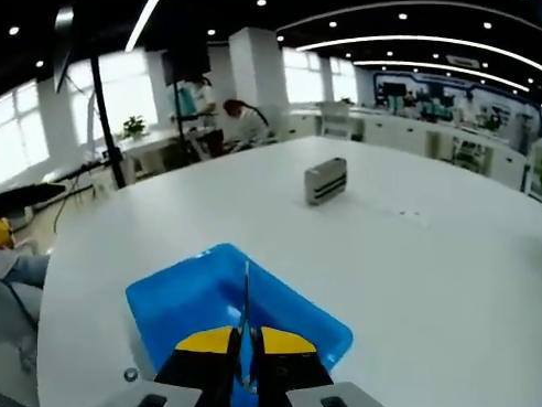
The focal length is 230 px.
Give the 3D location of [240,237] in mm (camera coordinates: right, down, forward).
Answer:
(-46, 52, 350)

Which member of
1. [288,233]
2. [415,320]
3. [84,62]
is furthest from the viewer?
[84,62]

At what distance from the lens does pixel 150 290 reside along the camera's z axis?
0.628 ft

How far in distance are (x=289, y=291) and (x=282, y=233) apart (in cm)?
17.8

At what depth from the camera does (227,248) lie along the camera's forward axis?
0.237 metres

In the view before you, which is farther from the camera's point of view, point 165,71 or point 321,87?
point 321,87

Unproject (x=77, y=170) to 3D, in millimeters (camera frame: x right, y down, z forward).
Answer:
(-606, -116, 546)

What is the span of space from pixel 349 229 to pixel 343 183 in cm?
15.0

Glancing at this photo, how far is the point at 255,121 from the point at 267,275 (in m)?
2.067

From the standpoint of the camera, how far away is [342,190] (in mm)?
478

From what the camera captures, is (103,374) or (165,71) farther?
(165,71)

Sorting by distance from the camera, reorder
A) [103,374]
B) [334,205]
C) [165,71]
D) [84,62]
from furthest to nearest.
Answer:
1. [84,62]
2. [165,71]
3. [334,205]
4. [103,374]

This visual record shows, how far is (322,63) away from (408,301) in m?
6.453

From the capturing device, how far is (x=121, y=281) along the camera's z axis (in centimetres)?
25.5

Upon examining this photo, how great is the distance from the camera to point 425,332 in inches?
6.62

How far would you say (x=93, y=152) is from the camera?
0.580m

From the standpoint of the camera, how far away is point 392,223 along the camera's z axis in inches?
14.13

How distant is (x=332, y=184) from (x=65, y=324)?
495 mm

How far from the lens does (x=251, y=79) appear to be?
3.632 m

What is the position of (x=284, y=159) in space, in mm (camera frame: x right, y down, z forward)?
(47, -146, 765)

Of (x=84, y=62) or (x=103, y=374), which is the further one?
(x=84, y=62)

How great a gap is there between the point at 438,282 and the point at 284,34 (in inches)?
208.99

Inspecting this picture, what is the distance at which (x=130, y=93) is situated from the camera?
3.336 metres
